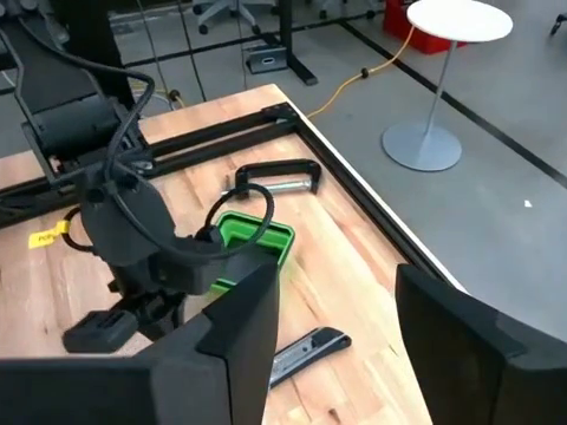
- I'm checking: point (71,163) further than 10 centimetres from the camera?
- Yes
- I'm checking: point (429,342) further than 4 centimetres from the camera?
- Yes
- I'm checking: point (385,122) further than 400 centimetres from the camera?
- No
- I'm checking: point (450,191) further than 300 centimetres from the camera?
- No
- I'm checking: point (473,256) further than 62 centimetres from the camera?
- Yes
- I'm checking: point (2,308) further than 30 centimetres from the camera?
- Yes
